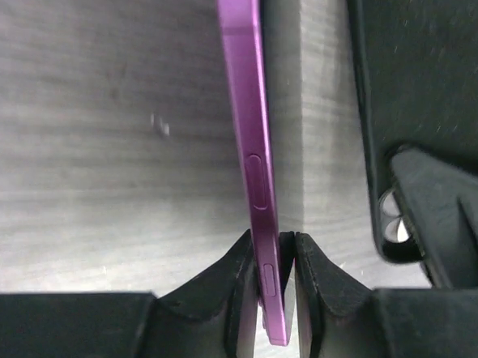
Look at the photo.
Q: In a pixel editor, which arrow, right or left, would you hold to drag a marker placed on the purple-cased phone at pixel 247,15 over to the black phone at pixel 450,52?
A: Right
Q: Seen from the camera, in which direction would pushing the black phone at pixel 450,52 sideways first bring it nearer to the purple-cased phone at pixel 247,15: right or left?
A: Left
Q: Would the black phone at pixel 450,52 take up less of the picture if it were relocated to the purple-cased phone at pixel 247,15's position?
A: No
